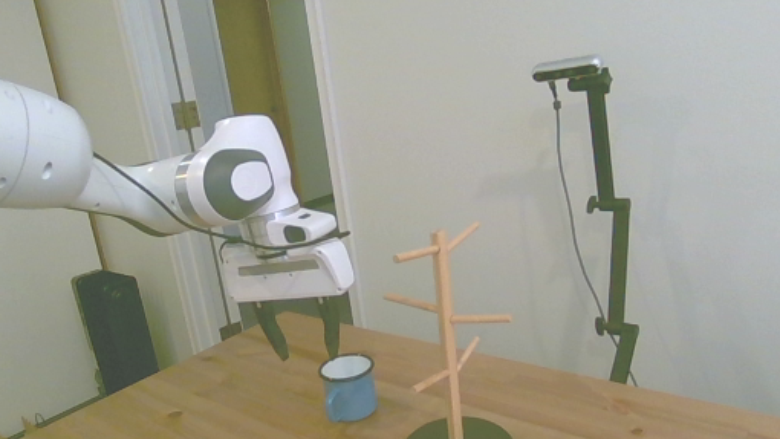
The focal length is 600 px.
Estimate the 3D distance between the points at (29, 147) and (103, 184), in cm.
19.5
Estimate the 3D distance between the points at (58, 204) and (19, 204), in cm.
3.6
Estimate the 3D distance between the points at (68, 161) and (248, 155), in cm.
23.3
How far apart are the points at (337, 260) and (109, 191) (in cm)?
28.3
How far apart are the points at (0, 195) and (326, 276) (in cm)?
38.9
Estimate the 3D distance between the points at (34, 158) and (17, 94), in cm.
5.9
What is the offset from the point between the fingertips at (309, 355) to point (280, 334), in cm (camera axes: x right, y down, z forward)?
-4.4, -3.0, 1.0
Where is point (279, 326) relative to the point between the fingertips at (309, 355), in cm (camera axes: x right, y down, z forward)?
-4.6, -4.1, 0.9
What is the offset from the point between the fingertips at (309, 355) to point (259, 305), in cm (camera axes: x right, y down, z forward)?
-7.3, -7.3, -0.1
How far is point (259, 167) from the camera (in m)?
0.735
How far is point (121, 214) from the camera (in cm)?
72.4
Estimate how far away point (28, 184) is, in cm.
50.6
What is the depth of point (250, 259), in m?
0.846
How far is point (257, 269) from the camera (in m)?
0.849
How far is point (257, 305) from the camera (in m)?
0.875
